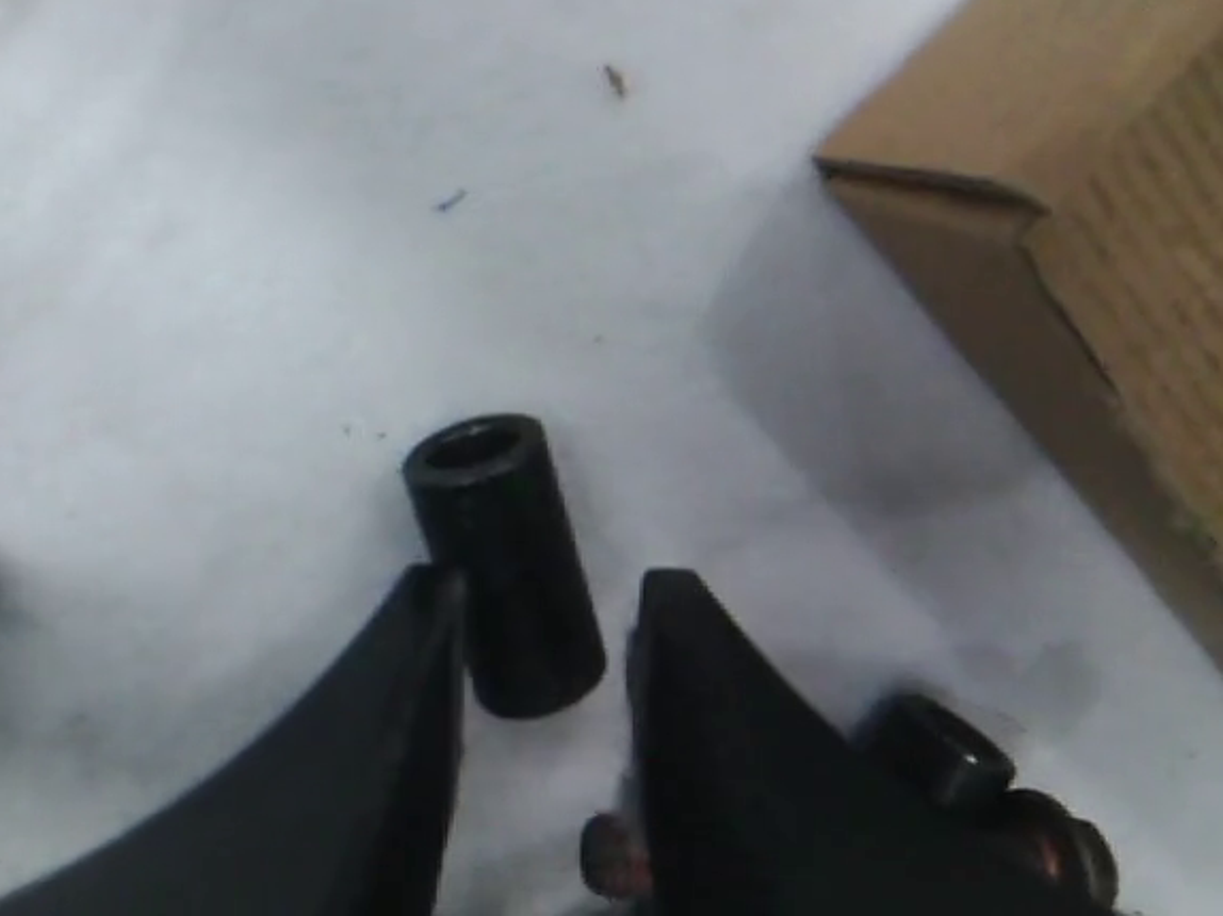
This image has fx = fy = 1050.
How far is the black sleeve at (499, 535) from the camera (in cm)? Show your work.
True span ~ 3.5 cm
Opposite edges: (464, 423), (554, 711)
Apparent span = sqrt((554 - 464)**2 + (711 - 423)**2) = 302 px
Distance = focal length * true span / apparent span = 1050 * 3.5 / 302 = 12.2 cm
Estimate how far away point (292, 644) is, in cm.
13.4
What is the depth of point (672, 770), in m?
0.097
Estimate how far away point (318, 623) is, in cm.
13.4
